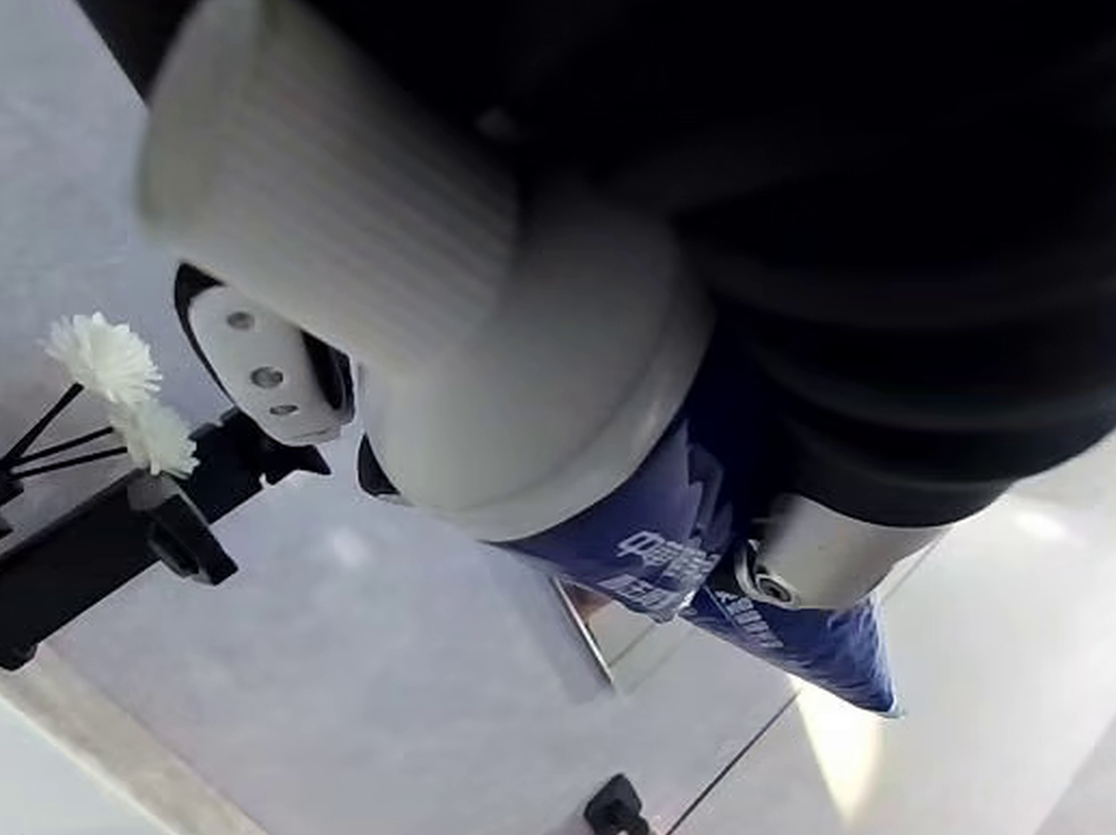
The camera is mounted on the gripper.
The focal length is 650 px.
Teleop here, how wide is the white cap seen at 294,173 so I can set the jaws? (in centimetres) I'd estimate 2.3 cm.
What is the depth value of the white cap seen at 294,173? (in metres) It's about 0.054 m away.
